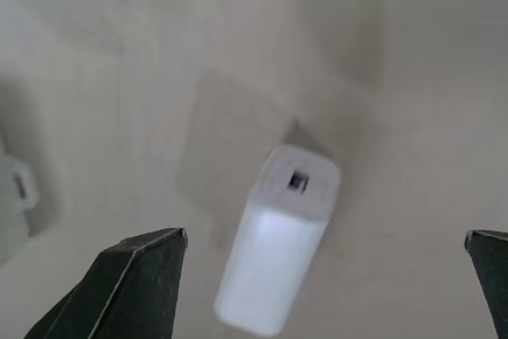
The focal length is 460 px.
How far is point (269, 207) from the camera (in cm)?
12.6
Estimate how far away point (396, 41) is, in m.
0.133
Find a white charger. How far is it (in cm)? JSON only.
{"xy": [289, 208], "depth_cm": 12.7}
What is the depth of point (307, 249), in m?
0.131
